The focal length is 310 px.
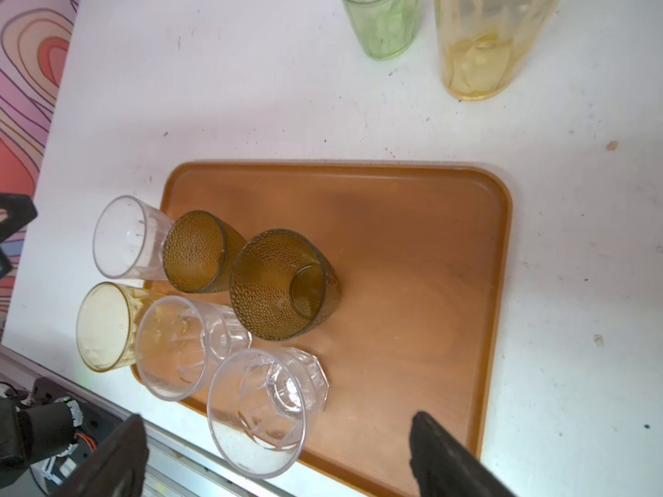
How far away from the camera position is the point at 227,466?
30.8cm

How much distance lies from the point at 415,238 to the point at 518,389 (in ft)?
0.433

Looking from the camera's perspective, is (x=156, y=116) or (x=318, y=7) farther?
(x=156, y=116)

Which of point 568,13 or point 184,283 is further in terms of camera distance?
point 568,13

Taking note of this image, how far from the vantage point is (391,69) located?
33.6 cm

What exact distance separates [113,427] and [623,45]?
61.7 cm

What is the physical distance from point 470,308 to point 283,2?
1.303ft

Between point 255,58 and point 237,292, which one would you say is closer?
point 237,292

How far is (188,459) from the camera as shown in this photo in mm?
320

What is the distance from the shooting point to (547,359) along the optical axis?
262 millimetres

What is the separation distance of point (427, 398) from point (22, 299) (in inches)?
25.39

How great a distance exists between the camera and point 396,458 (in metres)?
0.271

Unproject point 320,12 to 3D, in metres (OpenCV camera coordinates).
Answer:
(-0.018, -0.262, 0.372)

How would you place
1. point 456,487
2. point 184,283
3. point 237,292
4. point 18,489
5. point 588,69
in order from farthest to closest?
point 18,489 → point 588,69 → point 184,283 → point 237,292 → point 456,487

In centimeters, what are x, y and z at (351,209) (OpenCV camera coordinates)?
(1.5, -3.6, 31.7)

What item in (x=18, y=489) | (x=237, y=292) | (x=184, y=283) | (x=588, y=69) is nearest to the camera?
(x=237, y=292)

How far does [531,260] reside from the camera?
10.87 inches

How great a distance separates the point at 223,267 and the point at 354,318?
0.131 metres

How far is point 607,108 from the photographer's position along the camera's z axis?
28.3 centimetres

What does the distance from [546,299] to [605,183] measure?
9.1 centimetres

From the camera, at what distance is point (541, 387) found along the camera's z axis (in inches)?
10.25

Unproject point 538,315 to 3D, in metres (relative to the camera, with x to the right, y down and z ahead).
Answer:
(0.153, 0.048, 0.269)

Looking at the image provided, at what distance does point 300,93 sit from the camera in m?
0.361
